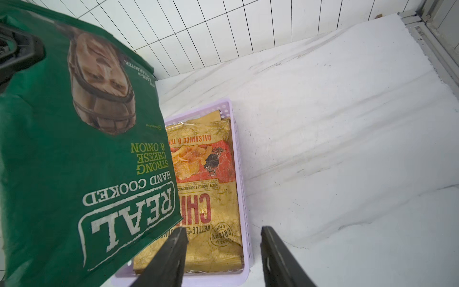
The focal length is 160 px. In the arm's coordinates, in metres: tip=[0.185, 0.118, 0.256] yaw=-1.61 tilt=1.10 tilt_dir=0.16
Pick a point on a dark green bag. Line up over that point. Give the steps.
Dark green bag: at (74, 148)
Spot straight below the gripper: (273, 253)
Gap right in the picture ≈ -0.115 m
Gap up in the picture ≈ 0.057 m
Picture right, in the arm's axes = (cos(yaw), sin(yaw)) = (cos(-1.61), sin(-1.61)) = (-0.039, -0.999)
Picture up, in the arm's axes = (-sin(yaw), cos(yaw)) = (0.999, -0.039)
Move = gap right · picture right + gap up · picture up = -0.115 · (-0.039, -0.999) + 0.057 · (0.999, -0.039) = (0.061, 0.113) m
Goal = tip + move = (0.185, 0.118) + (0.061, 0.113) = (0.246, 0.231) m
Length of the move = √(0.061² + 0.113²) = 0.128 m
Lined up before moving (within 0.02 m)? 0.128 ≥ 0.02, so no
